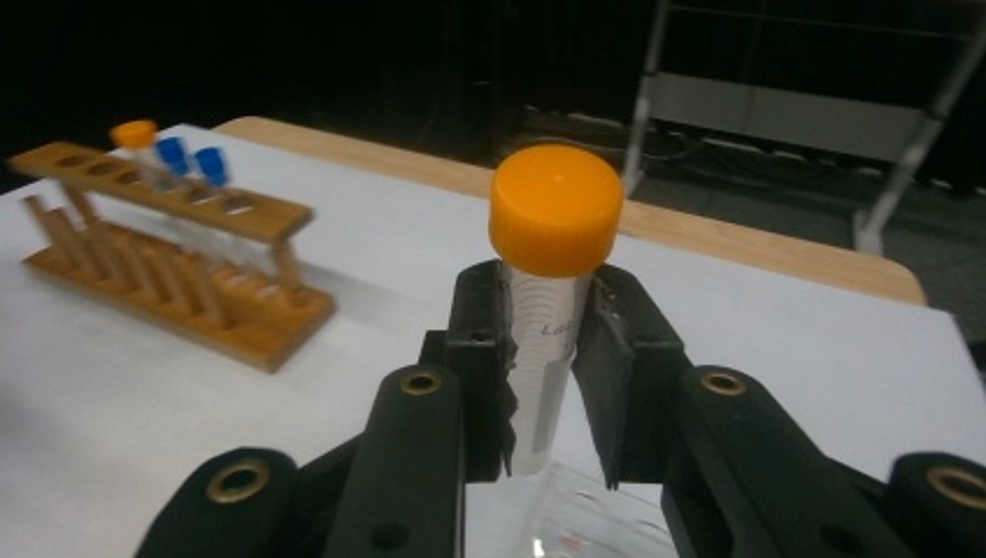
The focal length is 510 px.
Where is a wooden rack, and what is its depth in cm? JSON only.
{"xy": [245, 310], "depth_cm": 34.0}
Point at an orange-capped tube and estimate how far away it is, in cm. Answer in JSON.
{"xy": [556, 196], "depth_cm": 6.2}
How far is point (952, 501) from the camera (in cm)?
5.3
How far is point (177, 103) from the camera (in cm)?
120.1
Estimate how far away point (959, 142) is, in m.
1.695
